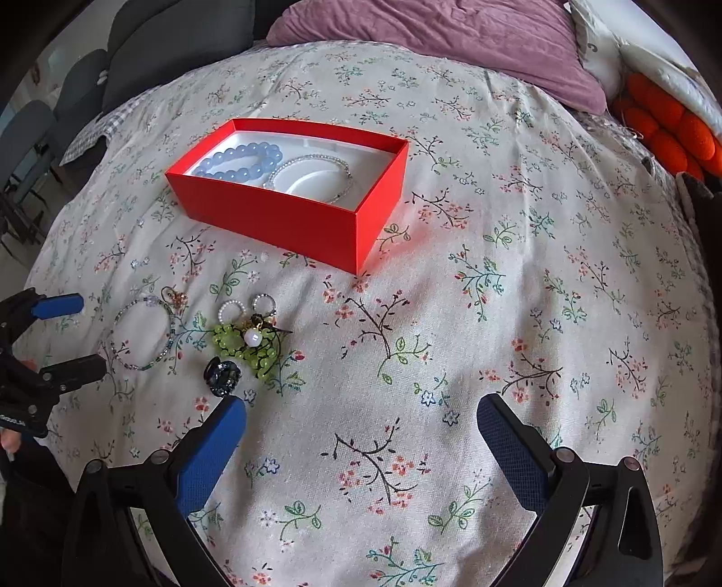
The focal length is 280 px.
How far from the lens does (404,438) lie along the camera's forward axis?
14.1 centimetres

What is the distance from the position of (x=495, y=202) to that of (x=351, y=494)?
0.825 ft

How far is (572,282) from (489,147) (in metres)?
0.178

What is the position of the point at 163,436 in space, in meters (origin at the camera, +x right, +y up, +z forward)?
(-0.132, -0.078, 0.137)

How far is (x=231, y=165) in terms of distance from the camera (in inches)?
7.42

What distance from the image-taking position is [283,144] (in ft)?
0.640

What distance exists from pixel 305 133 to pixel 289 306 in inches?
5.94

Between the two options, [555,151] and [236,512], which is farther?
[555,151]

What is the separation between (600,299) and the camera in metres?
0.175

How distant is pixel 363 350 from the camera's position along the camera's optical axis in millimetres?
163

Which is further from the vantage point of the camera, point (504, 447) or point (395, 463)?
point (395, 463)

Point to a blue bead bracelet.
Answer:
[241,164]

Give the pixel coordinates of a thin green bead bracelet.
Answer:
(142, 337)

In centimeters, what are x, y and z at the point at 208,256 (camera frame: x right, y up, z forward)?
(-12.3, 4.9, 19.5)

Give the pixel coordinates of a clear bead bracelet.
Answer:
[312, 179]

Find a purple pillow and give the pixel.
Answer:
(442,40)

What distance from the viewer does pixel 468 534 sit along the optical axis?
11.6 centimetres

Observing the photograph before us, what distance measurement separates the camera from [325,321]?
0.569 feet

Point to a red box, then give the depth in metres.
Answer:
[289, 221], 0.166 metres

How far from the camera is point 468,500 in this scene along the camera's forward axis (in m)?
0.125

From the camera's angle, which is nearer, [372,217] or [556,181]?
[372,217]

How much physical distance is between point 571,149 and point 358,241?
0.351 meters
